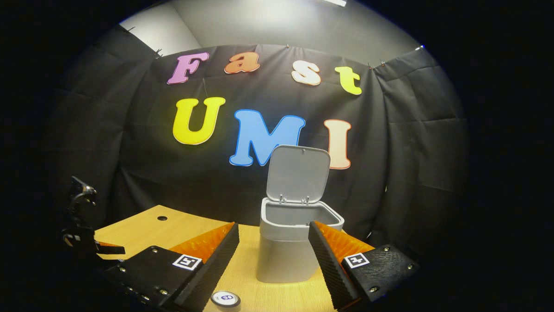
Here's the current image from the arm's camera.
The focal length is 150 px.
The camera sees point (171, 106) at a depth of 64 centimetres.
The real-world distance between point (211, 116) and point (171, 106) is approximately 29 centimetres.
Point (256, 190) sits 69 centimetres from the camera.
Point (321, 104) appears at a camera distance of 73 centimetres.
